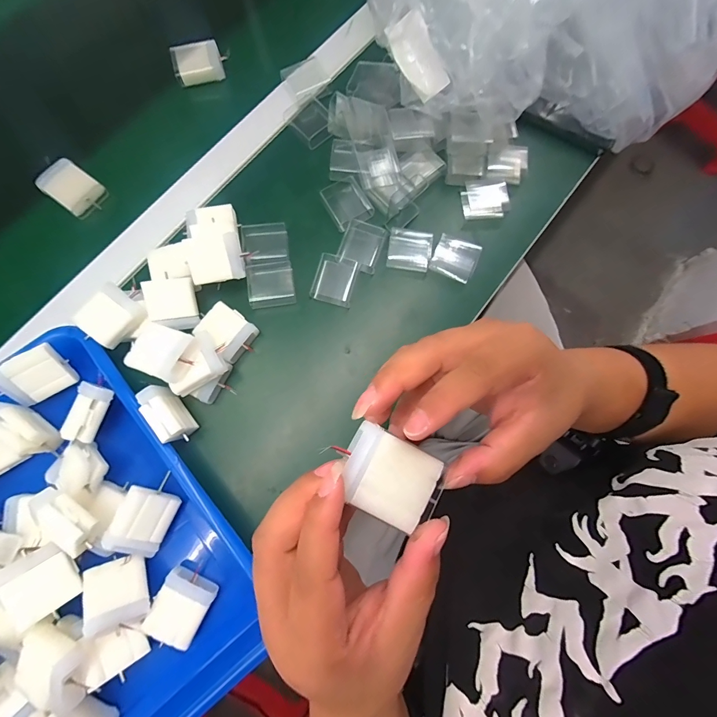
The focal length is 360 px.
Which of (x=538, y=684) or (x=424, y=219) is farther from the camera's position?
(x=424, y=219)

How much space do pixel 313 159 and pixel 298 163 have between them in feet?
0.056

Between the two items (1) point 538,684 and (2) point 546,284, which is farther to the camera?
(2) point 546,284

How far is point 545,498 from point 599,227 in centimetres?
159.6

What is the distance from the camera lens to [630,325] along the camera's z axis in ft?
3.907

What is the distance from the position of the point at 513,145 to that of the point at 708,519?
0.375 meters

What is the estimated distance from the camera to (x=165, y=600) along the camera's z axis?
288 mm

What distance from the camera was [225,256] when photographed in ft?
1.086

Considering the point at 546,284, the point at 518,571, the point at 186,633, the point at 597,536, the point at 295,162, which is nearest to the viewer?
the point at 597,536

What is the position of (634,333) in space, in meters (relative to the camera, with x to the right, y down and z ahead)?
(0.913, -0.081, 1.185)

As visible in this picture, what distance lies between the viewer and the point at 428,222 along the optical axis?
392mm

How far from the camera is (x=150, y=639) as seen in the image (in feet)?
0.932

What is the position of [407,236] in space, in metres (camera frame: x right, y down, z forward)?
(0.051, -0.129, 0.377)

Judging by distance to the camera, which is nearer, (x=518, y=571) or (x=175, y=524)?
(x=518, y=571)

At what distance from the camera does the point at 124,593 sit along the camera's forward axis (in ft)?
0.907

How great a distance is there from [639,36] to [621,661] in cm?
52.6

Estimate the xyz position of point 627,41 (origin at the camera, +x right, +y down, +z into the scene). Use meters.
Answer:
(0.263, -0.310, 0.350)

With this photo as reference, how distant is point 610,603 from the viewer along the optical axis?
0.203 metres

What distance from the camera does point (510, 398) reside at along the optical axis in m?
0.201

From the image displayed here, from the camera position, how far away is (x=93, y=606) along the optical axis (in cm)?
26.8

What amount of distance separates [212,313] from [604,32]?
46.2 cm

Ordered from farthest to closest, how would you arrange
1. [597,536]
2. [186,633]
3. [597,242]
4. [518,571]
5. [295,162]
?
[597,242] → [295,162] → [186,633] → [518,571] → [597,536]

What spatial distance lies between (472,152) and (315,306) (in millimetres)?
243
